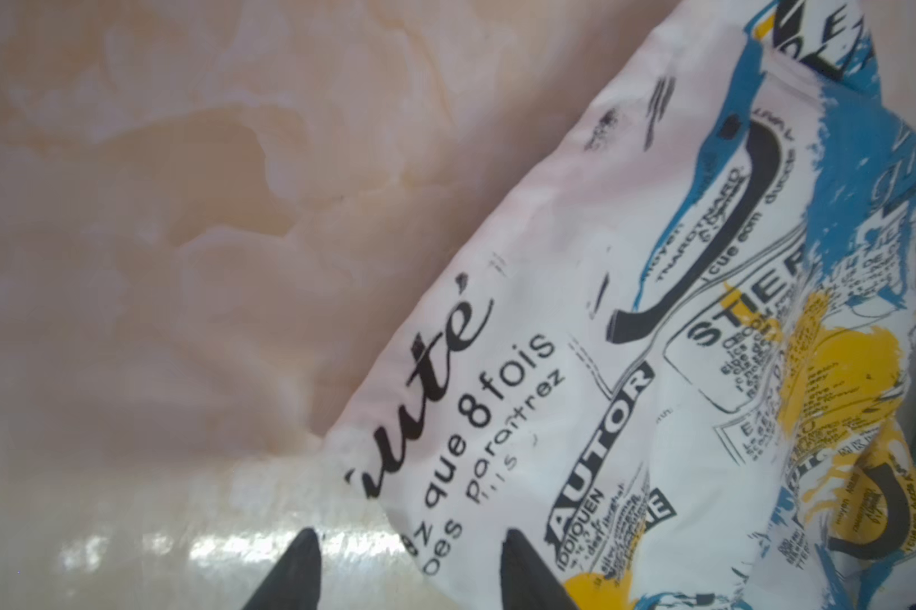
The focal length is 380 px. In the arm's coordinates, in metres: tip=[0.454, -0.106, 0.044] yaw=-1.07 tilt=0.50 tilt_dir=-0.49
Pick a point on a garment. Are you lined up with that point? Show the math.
Garment: pixel (637, 384)
Going straight down, the gripper lands at: (363, 479)
Offset right in the image: about 0.095 m
Offset up in the image: about 0.026 m
Image right, in the arm's axes = (cos(yaw), sin(yaw)) = (cos(-1.07), sin(-1.07)) = (0.480, -0.877)
Image up, in the arm's axes = (-sin(yaw), cos(yaw)) = (0.877, 0.480)
Move = offset right * image right + offset up * image up = 0.095 * (0.480, -0.877) + 0.026 * (0.877, 0.480) = (0.068, -0.071) m
New position = tip + move = (0.454, -0.106) + (0.068, -0.071) = (0.522, -0.177) m
Distance to move = sqrt(0.068^2 + (-0.071)^2) = 0.098 m
Lined up (within 0.02 m)? 0.098 >= 0.02, so no
